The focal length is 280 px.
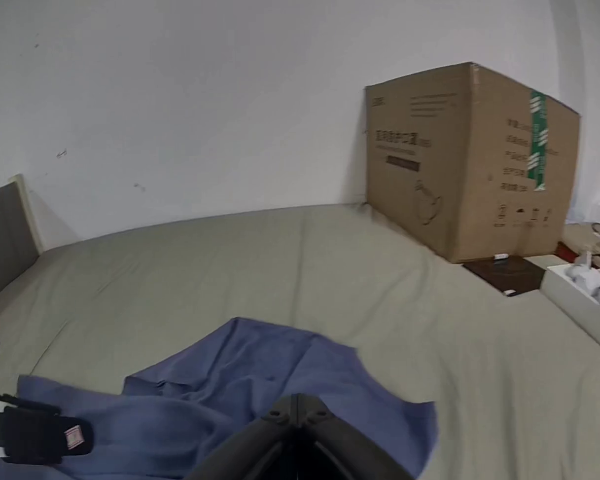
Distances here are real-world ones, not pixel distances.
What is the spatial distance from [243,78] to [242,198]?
0.467m

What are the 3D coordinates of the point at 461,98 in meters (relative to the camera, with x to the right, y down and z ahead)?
(0.365, -0.337, 0.532)

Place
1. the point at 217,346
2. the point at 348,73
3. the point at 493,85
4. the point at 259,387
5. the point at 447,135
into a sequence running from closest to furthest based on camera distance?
the point at 259,387, the point at 217,346, the point at 493,85, the point at 447,135, the point at 348,73

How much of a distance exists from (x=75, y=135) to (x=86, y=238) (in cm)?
44.5

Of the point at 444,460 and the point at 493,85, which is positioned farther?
the point at 493,85

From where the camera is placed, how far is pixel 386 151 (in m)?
0.944

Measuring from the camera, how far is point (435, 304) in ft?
1.572

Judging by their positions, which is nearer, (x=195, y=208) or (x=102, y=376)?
(x=102, y=376)

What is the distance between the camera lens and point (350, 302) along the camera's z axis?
497 mm

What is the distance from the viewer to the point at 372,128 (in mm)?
1031

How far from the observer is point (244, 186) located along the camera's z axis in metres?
1.082

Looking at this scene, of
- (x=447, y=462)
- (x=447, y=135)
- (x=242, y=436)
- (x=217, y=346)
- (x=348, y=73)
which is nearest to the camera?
(x=242, y=436)

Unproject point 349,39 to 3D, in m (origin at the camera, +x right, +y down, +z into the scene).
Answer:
(0.193, -0.801, 0.932)

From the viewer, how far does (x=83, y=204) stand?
0.948 meters

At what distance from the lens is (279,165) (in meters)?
1.079

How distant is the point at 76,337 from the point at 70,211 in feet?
2.718

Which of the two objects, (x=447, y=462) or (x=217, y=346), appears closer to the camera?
(x=447, y=462)

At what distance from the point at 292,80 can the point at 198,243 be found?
69.5cm

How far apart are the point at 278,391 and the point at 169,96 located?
40.95 inches

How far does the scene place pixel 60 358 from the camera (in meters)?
0.349

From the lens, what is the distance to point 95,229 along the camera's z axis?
3.271 ft

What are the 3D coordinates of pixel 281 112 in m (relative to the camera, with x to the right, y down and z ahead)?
(-0.069, -0.489, 1.006)

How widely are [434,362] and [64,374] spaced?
59.2 cm
